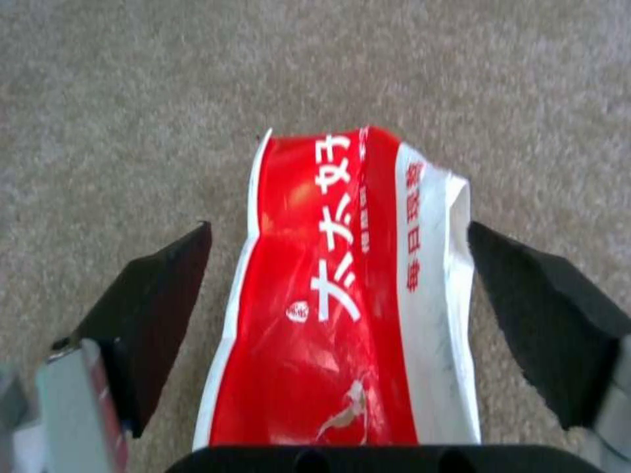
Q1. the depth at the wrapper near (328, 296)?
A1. 12.8 cm.

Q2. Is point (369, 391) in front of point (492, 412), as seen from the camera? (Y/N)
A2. Y.

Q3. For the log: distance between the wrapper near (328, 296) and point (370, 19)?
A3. 19.2 cm.

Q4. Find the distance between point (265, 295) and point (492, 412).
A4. 10.5 cm.

